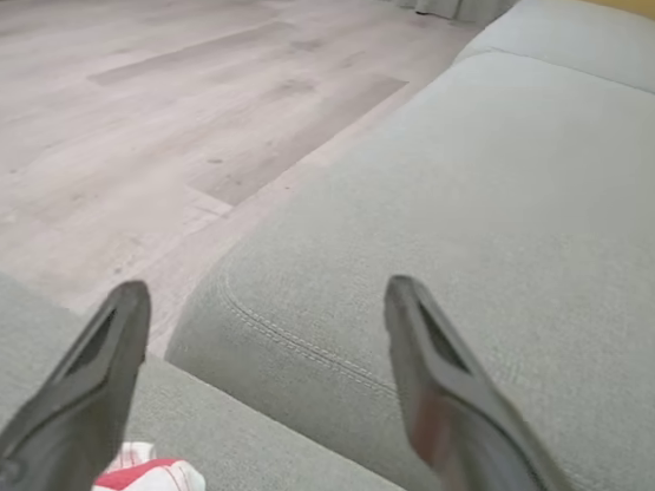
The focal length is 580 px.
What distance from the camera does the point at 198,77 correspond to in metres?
1.823

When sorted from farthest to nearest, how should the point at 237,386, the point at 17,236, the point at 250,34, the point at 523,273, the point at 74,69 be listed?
1. the point at 250,34
2. the point at 74,69
3. the point at 17,236
4. the point at 523,273
5. the point at 237,386

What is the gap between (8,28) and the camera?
185.9 centimetres

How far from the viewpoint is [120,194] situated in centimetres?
117.9

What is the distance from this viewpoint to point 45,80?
1.576 metres

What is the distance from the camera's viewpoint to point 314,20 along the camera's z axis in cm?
271.9

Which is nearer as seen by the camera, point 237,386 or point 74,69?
point 237,386

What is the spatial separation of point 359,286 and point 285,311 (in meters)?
0.067

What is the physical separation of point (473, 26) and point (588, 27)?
1605 millimetres

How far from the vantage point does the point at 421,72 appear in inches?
91.20

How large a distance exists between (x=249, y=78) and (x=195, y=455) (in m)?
1.727

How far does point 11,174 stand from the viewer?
1154mm

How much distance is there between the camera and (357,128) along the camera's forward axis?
171.5cm

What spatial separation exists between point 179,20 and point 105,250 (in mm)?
1601

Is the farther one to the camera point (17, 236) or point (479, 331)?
point (17, 236)

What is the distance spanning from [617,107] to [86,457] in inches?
44.57

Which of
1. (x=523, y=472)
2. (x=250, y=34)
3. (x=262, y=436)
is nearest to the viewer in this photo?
(x=523, y=472)

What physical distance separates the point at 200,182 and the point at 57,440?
4.081ft

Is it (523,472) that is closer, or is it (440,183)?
(523,472)

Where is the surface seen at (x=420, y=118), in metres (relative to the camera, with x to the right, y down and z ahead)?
(0.131, -0.182, 0.856)

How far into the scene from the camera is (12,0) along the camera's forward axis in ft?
7.016

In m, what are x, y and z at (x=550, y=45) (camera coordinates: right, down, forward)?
(0.515, -0.466, 1.420)

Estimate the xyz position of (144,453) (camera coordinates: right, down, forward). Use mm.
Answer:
(-90, 103, 277)
